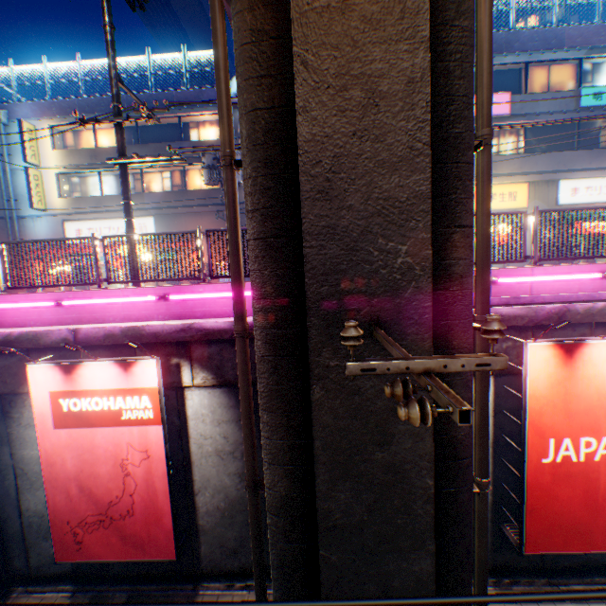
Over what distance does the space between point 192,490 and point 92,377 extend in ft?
11.2

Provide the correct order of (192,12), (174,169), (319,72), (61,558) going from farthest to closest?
(192,12), (174,169), (61,558), (319,72)

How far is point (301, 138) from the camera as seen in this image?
3.49 m

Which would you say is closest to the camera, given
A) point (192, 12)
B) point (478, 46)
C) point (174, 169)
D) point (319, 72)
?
point (319, 72)

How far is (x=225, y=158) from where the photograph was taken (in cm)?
437

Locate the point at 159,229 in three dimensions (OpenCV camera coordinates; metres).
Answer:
(-9.53, -4.87, 20.12)

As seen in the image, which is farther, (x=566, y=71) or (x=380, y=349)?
(x=566, y=71)

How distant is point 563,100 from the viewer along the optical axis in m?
15.8

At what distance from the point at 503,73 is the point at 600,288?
639 inches

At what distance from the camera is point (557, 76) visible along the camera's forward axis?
53.4ft

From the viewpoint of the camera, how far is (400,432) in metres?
3.81

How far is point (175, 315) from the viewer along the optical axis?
22.5ft

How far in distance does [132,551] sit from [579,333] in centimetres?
1040

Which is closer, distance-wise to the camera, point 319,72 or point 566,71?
point 319,72

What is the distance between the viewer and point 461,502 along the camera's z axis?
14.2 ft

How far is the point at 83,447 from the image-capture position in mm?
6191

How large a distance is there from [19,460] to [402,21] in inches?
427

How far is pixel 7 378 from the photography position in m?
6.77

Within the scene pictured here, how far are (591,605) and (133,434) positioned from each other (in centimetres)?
1012

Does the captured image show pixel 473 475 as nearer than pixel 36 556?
Yes

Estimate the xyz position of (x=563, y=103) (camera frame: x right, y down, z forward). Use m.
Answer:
(13.63, -10.42, 15.84)

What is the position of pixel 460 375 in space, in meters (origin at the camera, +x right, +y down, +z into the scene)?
(2.15, 0.99, 4.12)

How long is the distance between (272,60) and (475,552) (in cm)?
774
